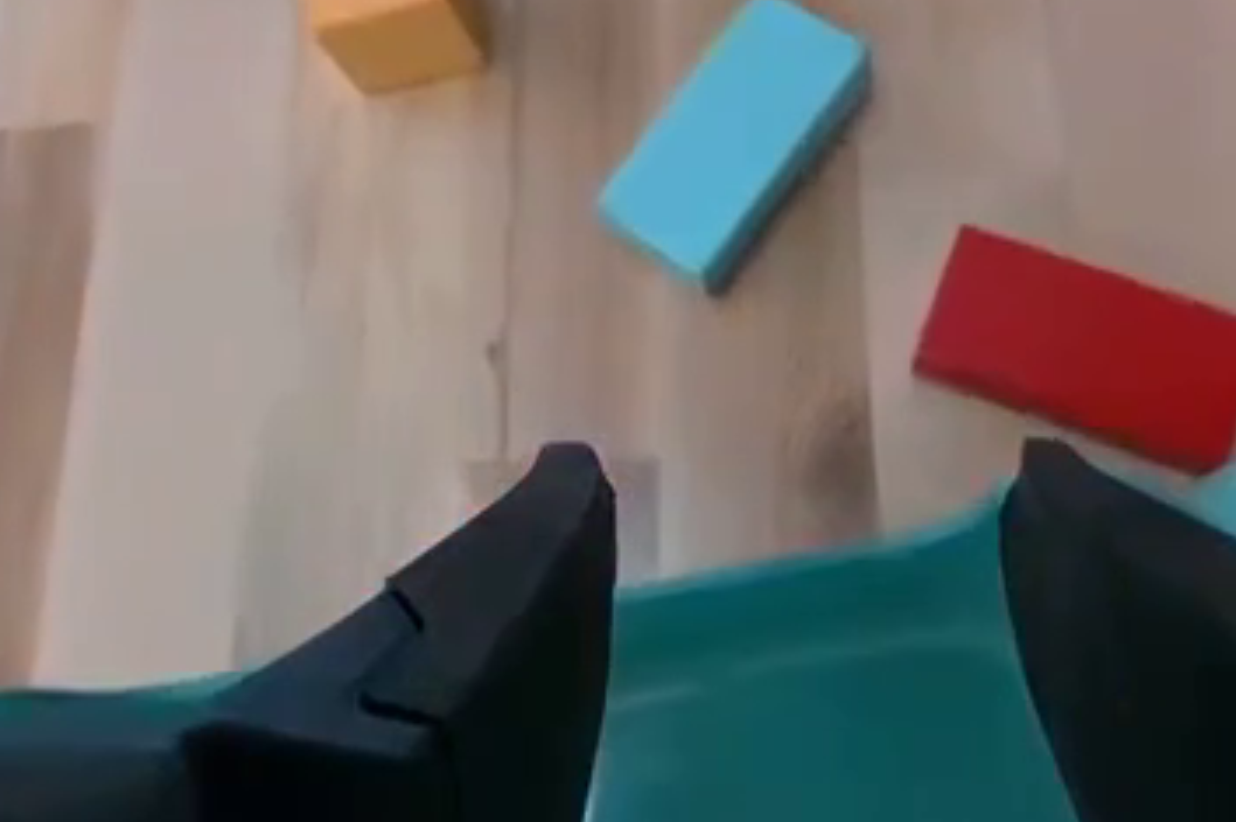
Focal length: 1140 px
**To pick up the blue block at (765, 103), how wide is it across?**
About 0.031 m

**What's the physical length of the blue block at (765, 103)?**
About 0.061 m

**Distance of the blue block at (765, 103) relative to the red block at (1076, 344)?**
About 0.078 m

